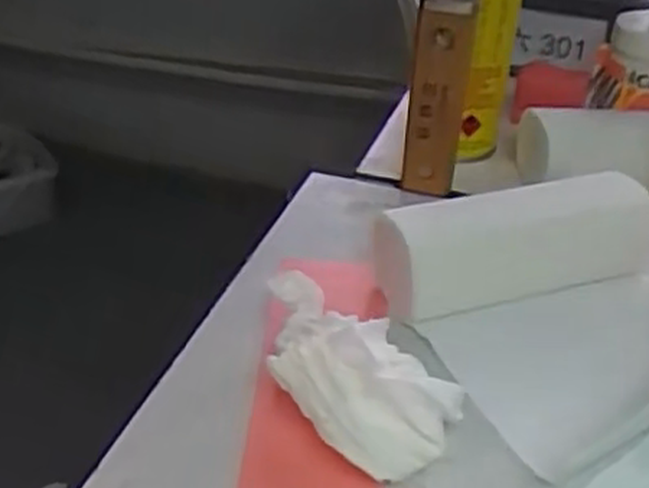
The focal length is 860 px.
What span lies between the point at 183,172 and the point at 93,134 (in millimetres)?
183

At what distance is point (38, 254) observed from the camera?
1745mm

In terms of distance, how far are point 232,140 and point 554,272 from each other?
4.156 feet

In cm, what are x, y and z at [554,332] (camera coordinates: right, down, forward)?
(9.2, 3.5, 34.4)

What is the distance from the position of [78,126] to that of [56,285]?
36.0cm

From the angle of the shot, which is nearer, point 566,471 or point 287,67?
point 566,471

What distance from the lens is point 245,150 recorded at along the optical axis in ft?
5.209

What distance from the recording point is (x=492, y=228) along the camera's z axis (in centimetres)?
33.8

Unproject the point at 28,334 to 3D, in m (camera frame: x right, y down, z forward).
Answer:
(-0.629, 0.191, 1.796)

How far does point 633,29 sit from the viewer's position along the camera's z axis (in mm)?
442

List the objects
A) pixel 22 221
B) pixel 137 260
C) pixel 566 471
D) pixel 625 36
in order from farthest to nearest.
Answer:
pixel 137 260, pixel 22 221, pixel 625 36, pixel 566 471

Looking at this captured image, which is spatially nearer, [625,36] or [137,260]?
[625,36]

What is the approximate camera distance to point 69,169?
5.462 ft

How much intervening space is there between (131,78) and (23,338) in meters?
0.636

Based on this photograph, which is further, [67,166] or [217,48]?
[67,166]

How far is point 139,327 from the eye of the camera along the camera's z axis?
179.7cm

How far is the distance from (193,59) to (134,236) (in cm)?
42.0

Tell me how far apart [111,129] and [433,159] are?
4.173 ft

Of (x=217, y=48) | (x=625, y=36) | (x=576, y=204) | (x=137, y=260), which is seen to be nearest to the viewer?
(x=576, y=204)

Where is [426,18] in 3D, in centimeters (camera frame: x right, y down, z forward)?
(4.3, -9.6, 36.7)

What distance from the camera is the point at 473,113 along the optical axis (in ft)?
1.444

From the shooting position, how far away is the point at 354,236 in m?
0.393

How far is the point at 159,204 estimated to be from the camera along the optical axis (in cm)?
168.1
